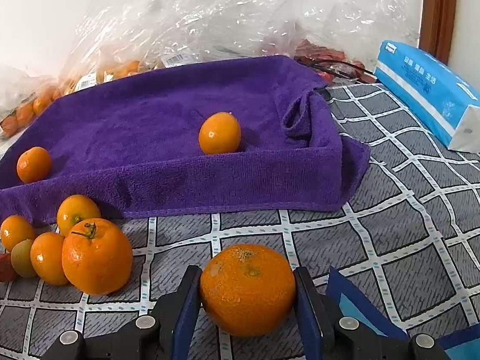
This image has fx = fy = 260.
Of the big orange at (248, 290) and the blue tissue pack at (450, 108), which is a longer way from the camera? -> The blue tissue pack
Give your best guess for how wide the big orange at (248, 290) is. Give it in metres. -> Around 0.037 m
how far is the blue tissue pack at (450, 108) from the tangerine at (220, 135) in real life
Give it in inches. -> Around 8.3 in
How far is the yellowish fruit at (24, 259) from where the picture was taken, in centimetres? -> Around 12.6 cm
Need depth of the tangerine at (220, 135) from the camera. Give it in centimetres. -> Around 18.2 cm
